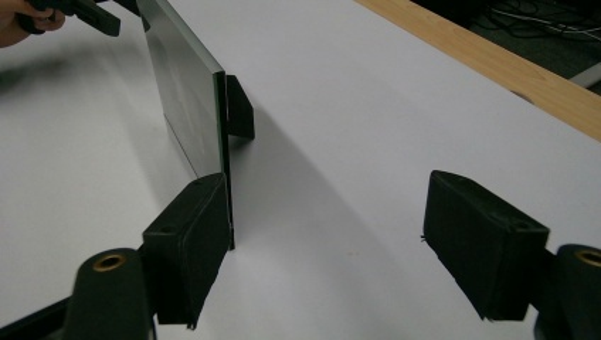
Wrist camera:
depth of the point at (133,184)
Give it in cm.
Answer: about 29.1 centimetres
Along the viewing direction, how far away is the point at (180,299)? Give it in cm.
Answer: about 6.8 centimetres
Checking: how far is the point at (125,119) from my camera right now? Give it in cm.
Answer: about 34.4 centimetres
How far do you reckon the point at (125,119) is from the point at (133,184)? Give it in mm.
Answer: about 96 millimetres
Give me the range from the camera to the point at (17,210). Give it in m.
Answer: about 0.283 metres
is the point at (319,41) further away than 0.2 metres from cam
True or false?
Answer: true
